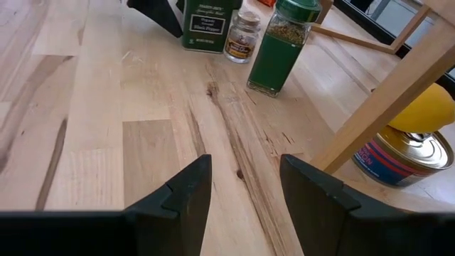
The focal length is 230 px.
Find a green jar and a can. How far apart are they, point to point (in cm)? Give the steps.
Green jar: at (296, 13), depth ≈ 21.7 cm
Can: at (403, 156), depth ≈ 20.3 cm
Difference in the image plane ≈ 16.2 cm
Depth difference = 21.7 - 20.3 = 1.4 cm
Straight-line distance = sqrt(difference in the image plane^2 + depth difference^2) = sqrt(16.2^2 + 1.4^2) = 16.3 cm
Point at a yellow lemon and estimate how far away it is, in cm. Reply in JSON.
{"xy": [429, 114], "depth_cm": 20.4}
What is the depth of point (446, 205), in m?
0.235
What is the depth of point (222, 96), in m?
0.267
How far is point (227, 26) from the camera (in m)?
0.298
